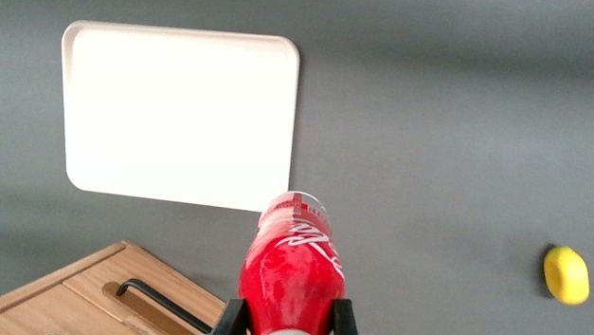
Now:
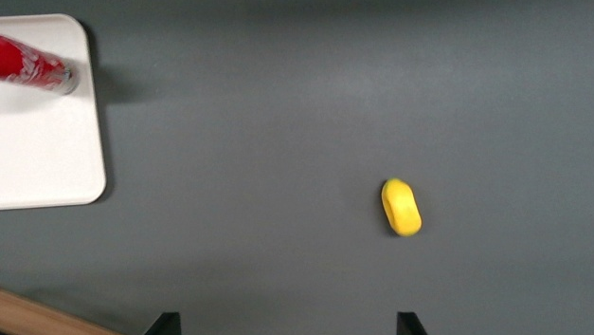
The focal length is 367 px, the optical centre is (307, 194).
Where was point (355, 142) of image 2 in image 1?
[533, 207]
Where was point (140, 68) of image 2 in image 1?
[340, 100]
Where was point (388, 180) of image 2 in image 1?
[559, 248]
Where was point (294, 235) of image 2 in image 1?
[449, 282]
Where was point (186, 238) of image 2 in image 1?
[346, 264]
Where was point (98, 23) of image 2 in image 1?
[309, 50]
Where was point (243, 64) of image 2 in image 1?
[440, 112]
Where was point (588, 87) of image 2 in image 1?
out of view
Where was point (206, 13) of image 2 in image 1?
[415, 57]
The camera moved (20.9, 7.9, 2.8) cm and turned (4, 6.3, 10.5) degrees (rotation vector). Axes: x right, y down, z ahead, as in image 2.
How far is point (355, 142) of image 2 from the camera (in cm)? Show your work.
Match in image 1: (533, 207)
Lens distortion: small
Corrected for the turn = (533, 207) rotated by (-4, -6.3, -10.5) degrees = (482, 196)
Shift in x = 482 − 355 = 127 px
Pixels from centre = 482 − 307 = 175 px
Depth = (focal length × move right − pixels from centre × move ahead) / shift = (367 × 20.9 − 175 × 2.8) / 127 = (7670.3 − 490) / 127 = 7180.3 / 127 = 56.5 cm
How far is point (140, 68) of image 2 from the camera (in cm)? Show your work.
Match in image 1: (340, 100)
Lens distortion: small
Corrected for the turn = (340, 100) rotated by (-4, -6.3, -10.5) degrees = (285, 126)
Shift in x = 285 − 140 = 145 px
Pixels from centre = 285 − 307 = -22 px
Depth = (focal length × move right − pixels from centre × move ahead) / shift = (367 × 20.9 − (-22) × 2.8) / 145 = (7670.3 − (-61.6)) / 145 = 7731.9 / 145 = 53.3 cm
